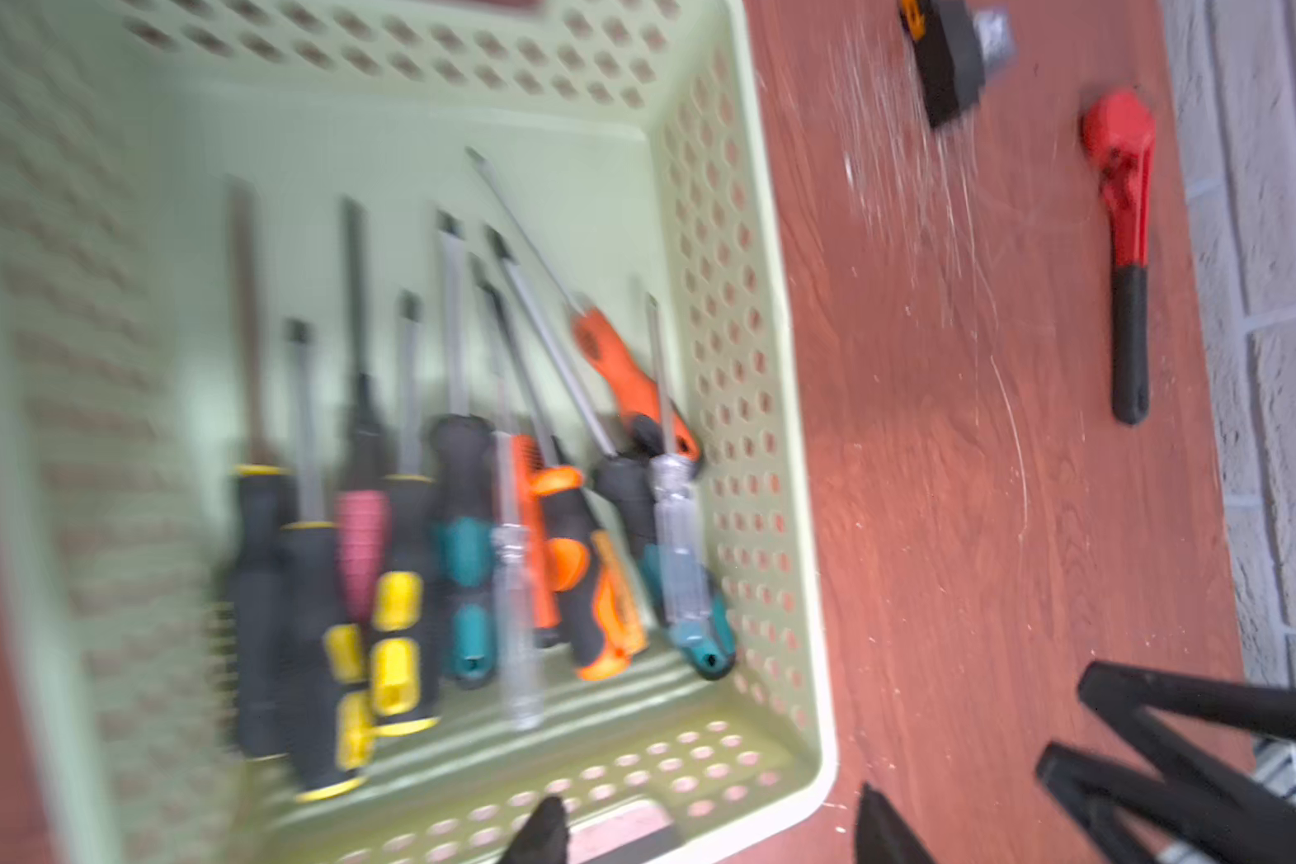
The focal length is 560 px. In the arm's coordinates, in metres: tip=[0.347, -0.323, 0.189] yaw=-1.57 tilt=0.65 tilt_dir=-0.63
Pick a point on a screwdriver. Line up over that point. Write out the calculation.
Screwdriver: pixel (324, 707)
Where the gripper would land: (580, 645)
Error right in the picture ≈ -0.082 m
Error up in the picture ≈ -0.011 m
Picture right, in the arm's axes = (cos(yaw), sin(yaw)) = (cos(-1.57), sin(-1.57)) = (0.001, -1.000)
Picture up, in the arm's axes = (-sin(yaw), cos(yaw)) = (1.000, 0.001)
Move = error right × picture right + error up × picture up = -0.082 × (0.001, -1.000) + (-0.011) × (1.000, 0.001) = (-0.011, 0.082) m
Goal = tip + move = (0.347, -0.323) + (-0.011, 0.082) = (0.336, -0.241) m
Distance to move = √((-0.011)² + 0.082²) = 0.083 m
Lined up before moving (within 0.02 m)? 0.083 ≥ 0.02, so no
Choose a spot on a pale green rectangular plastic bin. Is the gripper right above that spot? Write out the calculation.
Pale green rectangular plastic bin: pixel (115, 99)
Where the gripper would land: (580, 645)
Error right in the picture ≈ -0.149 m
Error up in the picture ≈ 0.178 m
Picture right, in the arm's axes = (cos(yaw), sin(yaw)) = (cos(-1.57), sin(-1.57)) = (0.001, -1.000)
Picture up, in the arm's axes = (-sin(yaw), cos(yaw)) = (1.000, 0.001)
Move = error right × picture right + error up × picture up = -0.149 × (0.001, -1.000) + 0.178 × (1.000, 0.001) = (0.178, 0.149) m
Goal = tip + move = (0.347, -0.323) + (0.178, 0.149) = (0.525, -0.174) m
Distance to move = √(0.178² + 0.149²) = 0.232 m
Lined up (within 0.02 m)? 0.232 ≥ 0.02, so no
